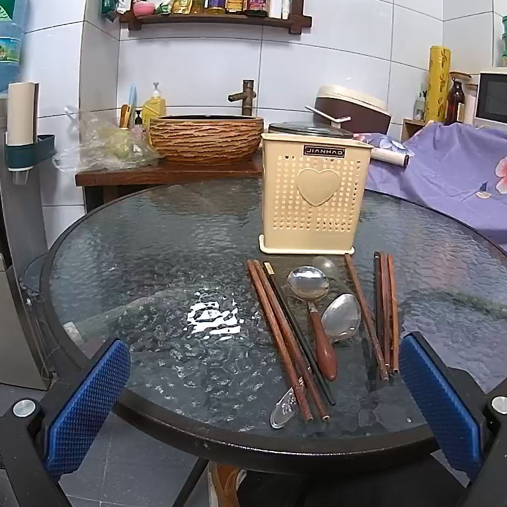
(1) Moving the plain steel spoon at <342, 318> which way, left or right, would make it less off-centre in the picture?
A. right
B. left
Solution: B
(2) Suppose someone pokes the plain steel spoon at <342, 318> so it slides right in the picture; does it go toward the centre or away from the centre of the frame?
A. toward the centre
B. away from the centre
Solution: B
